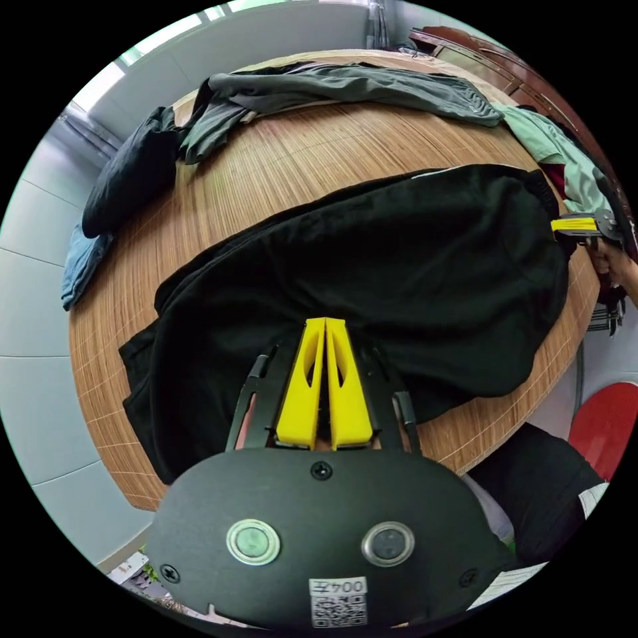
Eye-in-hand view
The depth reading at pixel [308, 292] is 6.0 inches.
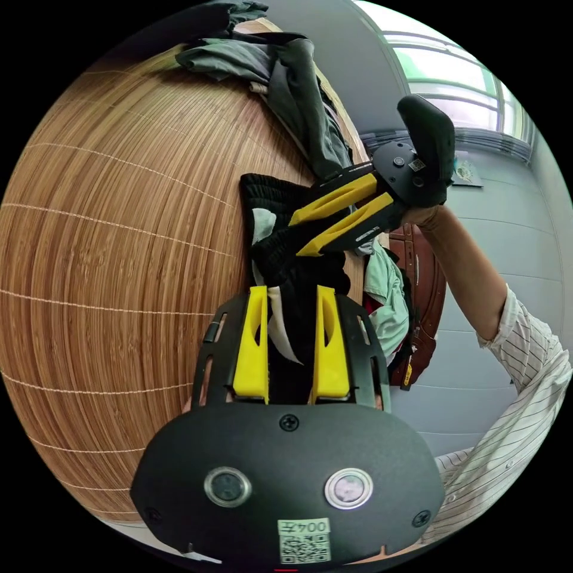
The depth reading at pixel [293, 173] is 8.2 inches.
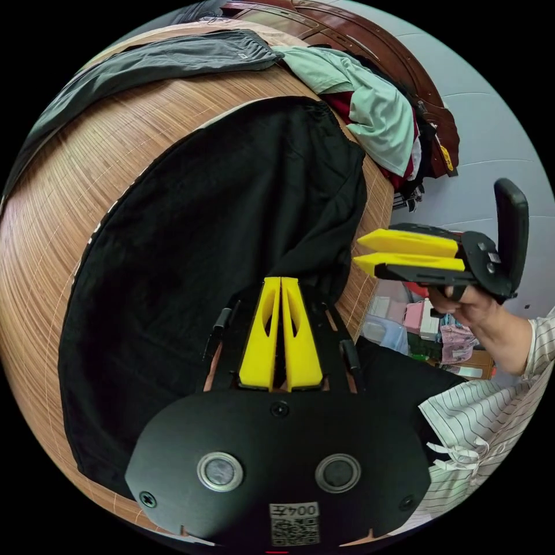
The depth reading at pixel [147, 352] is 3.4 inches.
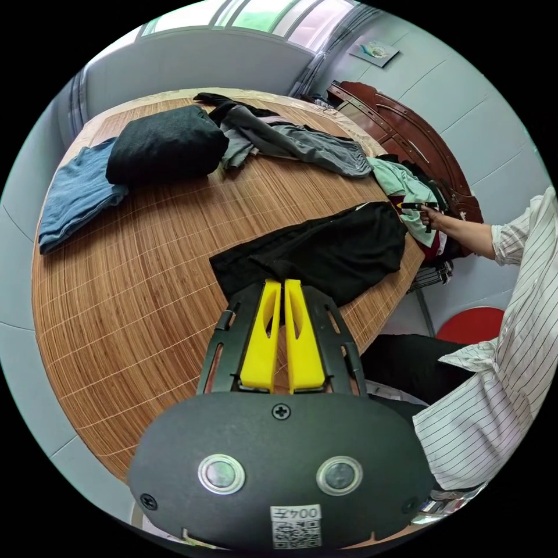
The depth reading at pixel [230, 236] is 10.6 inches.
